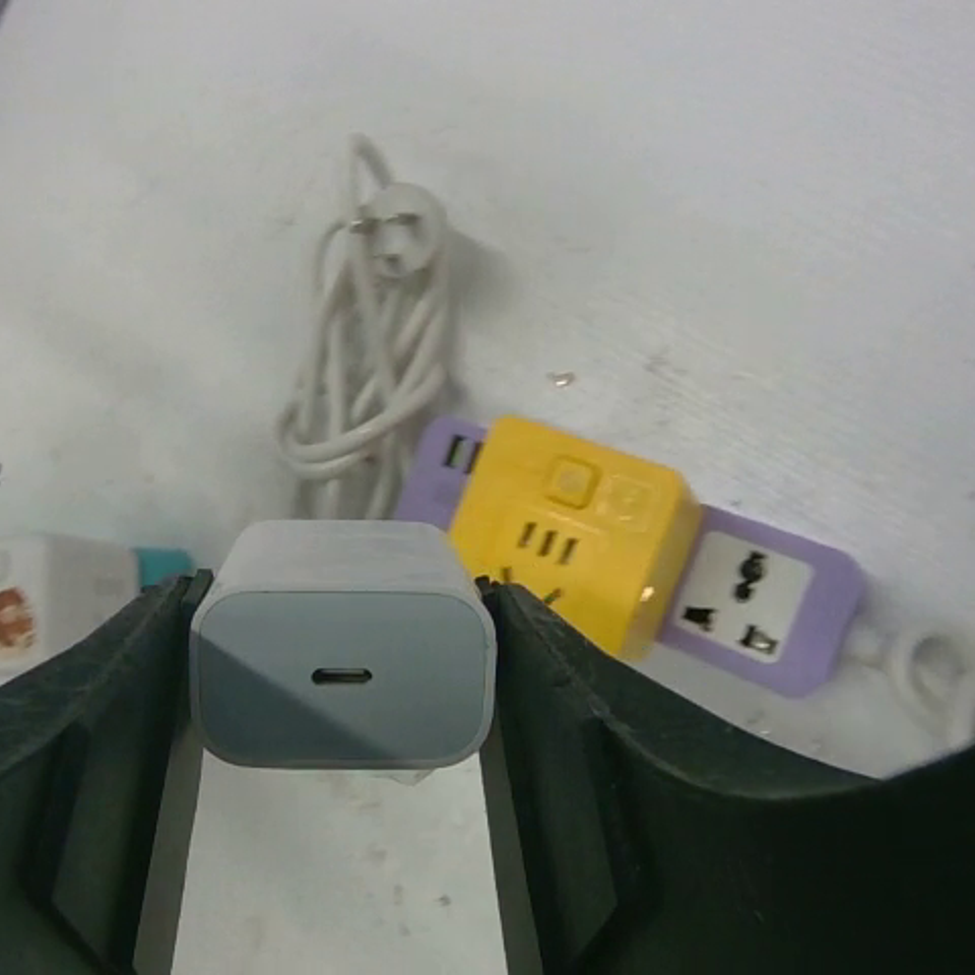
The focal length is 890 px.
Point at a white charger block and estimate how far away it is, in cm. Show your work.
Position in the image: (344, 634)
Endpoints: (191, 644), (494, 644)
Span in pixels = 494 − 191 = 303 px
Physical span ≈ 3.9 cm
Depth = focal length × physical span / span in pixels = 890 × 3.9 / 303 = 11.5 cm
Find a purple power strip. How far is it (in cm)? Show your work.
Position in the image: (768, 590)
Endpoints: (740, 675), (789, 533)
Span in pixels = √((789 − 740)² + (675 − 533)²) = 150 px
Physical span ≈ 4.8 cm
Depth = focal length × physical span / span in pixels = 890 × 4.8 / 150 = 28.5 cm
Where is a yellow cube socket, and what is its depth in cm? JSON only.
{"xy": [577, 516], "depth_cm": 25.0}
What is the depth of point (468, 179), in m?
0.381
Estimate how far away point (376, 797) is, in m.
0.369
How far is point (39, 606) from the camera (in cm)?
35.1
